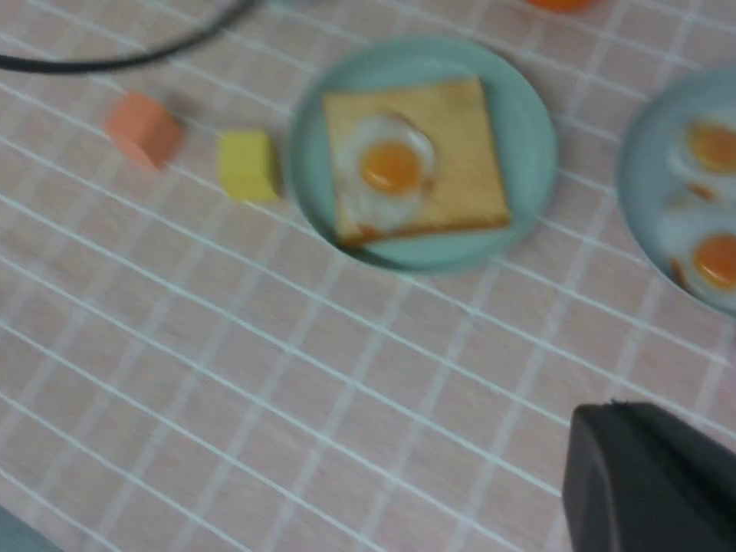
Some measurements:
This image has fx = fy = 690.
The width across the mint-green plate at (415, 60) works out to 18.7 cm.
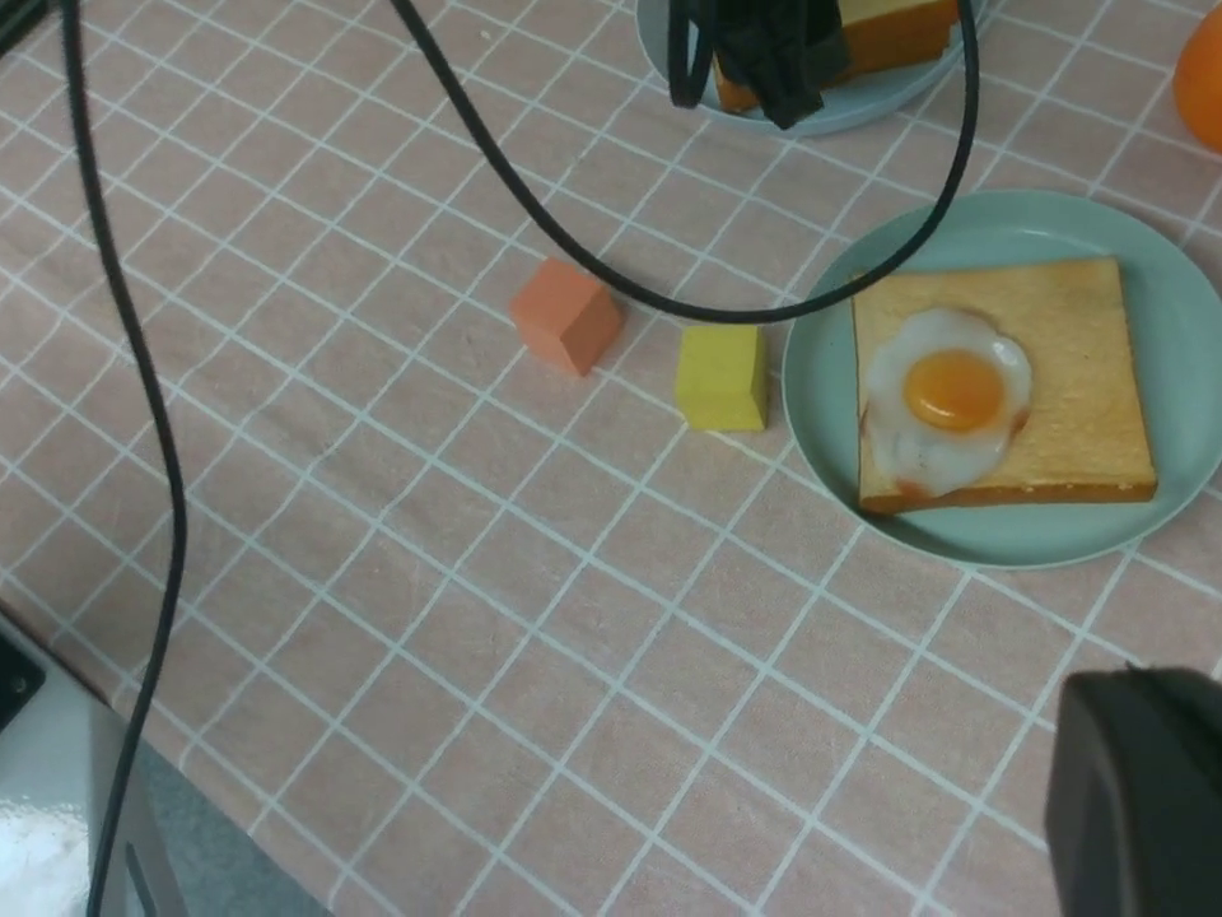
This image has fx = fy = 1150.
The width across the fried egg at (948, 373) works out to 7.2 cm.
